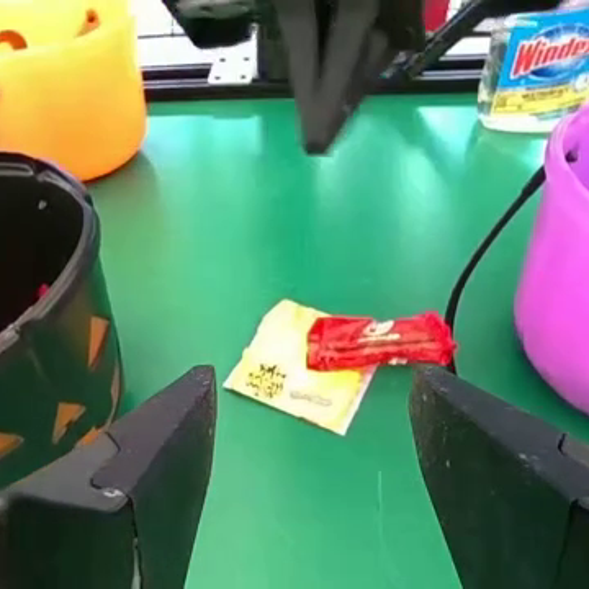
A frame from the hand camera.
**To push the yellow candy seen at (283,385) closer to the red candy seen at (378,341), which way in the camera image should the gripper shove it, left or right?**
right

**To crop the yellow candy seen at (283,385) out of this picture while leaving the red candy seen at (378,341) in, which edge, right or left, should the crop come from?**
left

